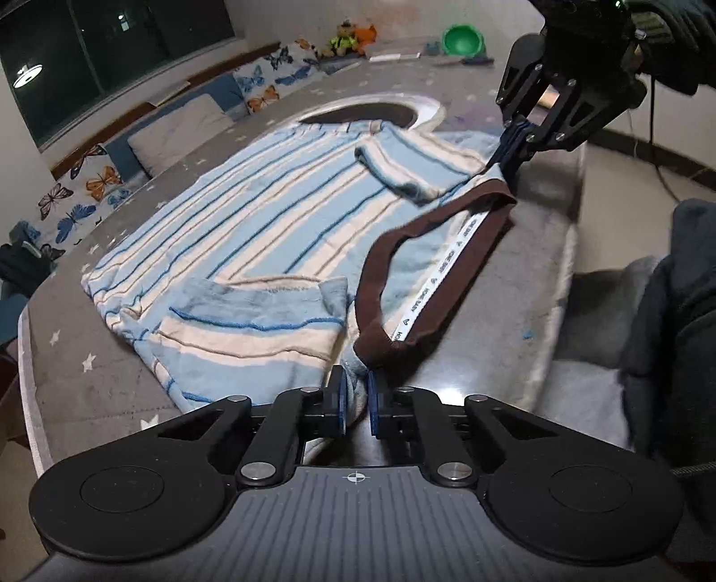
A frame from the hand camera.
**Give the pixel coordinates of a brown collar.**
(x=429, y=250)

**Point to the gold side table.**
not found

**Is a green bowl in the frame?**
yes

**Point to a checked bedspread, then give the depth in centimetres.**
checked bedspread not found

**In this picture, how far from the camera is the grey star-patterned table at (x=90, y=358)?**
23.1 centimetres

